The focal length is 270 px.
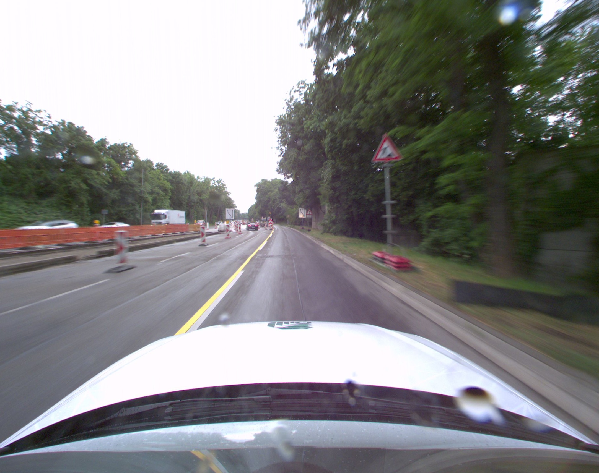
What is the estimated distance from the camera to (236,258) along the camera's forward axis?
427 inches

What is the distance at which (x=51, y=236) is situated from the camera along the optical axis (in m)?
15.0

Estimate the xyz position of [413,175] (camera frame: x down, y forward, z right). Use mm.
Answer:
(-3007, 13360, 5561)

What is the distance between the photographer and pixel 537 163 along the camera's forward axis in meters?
8.61

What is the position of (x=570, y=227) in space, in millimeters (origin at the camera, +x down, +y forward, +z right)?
(-298, 8368, 7965)

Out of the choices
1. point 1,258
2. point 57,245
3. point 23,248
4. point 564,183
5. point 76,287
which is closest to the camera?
point 76,287

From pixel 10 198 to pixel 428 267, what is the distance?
40.6 meters

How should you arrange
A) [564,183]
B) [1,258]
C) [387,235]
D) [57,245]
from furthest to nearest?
[387,235] → [57,245] → [1,258] → [564,183]

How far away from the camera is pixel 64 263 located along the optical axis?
33.5 ft

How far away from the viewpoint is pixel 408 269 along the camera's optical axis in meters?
7.16

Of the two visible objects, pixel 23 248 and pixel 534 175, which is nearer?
pixel 534 175

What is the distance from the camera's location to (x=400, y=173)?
13538mm

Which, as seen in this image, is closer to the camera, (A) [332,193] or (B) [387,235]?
(A) [332,193]

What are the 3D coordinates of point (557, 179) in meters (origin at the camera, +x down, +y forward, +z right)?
(-1.73, 8.44, 7.77)

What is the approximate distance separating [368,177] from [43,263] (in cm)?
1562

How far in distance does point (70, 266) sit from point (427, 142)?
12657 mm

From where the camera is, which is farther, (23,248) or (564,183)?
(23,248)

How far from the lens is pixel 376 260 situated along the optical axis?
8.44 metres

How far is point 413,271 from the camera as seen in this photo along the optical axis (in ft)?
23.3

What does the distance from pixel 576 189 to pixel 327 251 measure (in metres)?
8.51

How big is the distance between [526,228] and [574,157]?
236 centimetres

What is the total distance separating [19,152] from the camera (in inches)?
1274

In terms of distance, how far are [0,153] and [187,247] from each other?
104 feet
